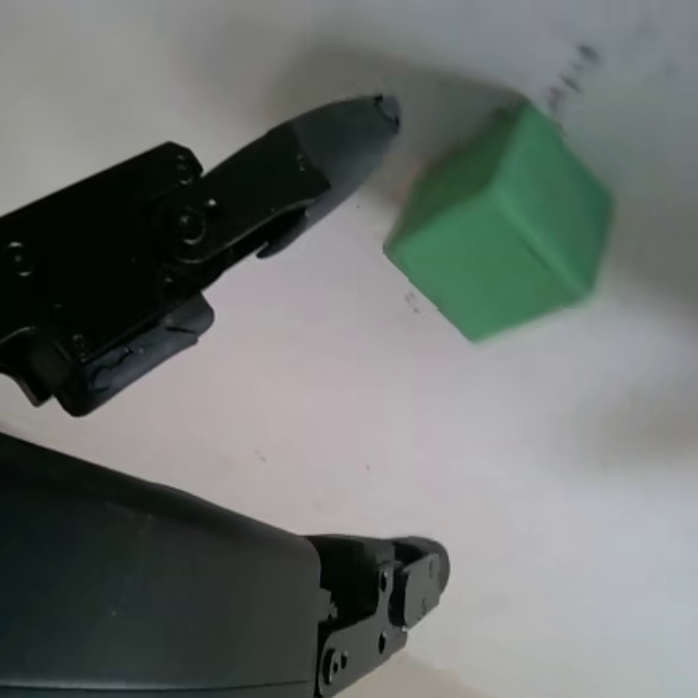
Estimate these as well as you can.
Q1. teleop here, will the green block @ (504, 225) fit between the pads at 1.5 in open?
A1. No

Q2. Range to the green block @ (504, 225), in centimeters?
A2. Roughly 18.5 cm.

